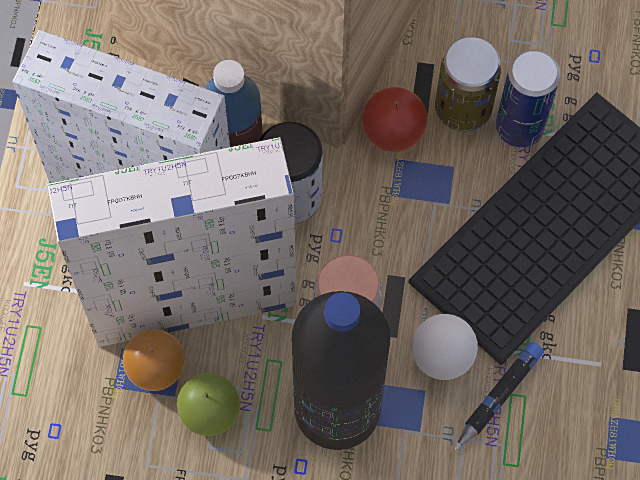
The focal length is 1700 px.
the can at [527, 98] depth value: 172 cm
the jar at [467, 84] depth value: 174 cm
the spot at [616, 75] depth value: 187 cm
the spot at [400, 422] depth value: 173 cm
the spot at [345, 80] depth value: 170 cm
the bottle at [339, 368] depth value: 149 cm
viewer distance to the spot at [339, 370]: 149 cm
